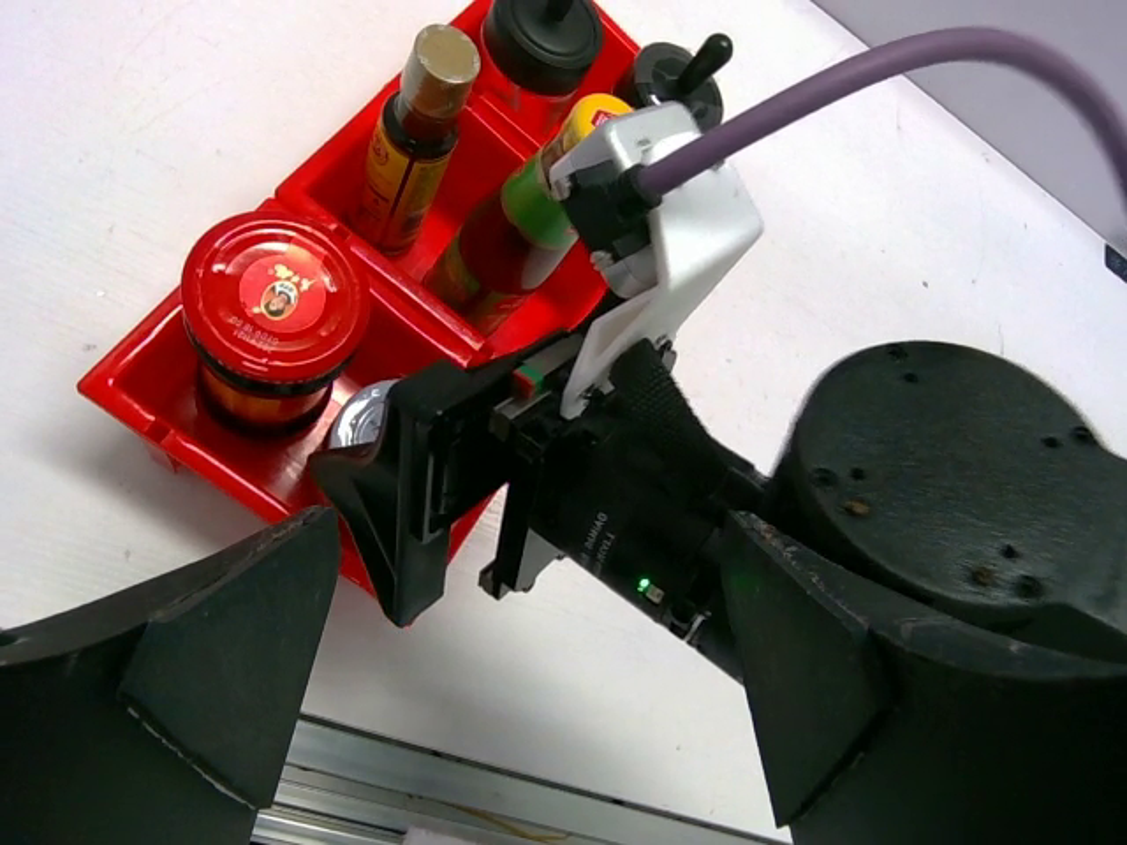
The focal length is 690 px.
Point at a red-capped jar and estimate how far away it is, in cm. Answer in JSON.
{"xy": [275, 300], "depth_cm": 24.7}
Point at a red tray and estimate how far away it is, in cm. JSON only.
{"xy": [143, 382], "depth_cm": 28.8}
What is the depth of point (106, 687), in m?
0.073
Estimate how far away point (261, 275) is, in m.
0.247
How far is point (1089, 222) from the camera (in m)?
0.772
